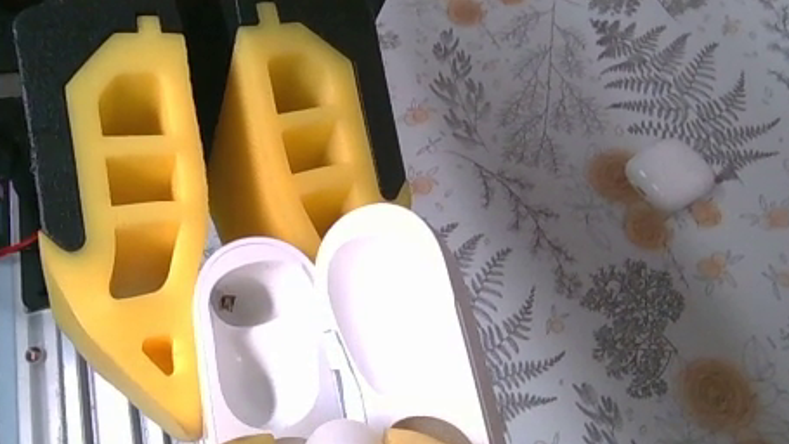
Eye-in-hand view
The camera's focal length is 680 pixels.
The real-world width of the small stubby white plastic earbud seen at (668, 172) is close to 4 centimeters.
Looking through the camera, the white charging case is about 10 centimeters away.
